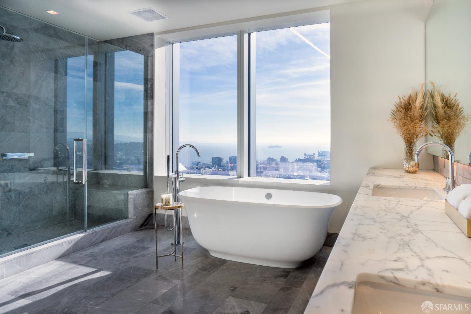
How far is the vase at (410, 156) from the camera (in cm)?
276.3
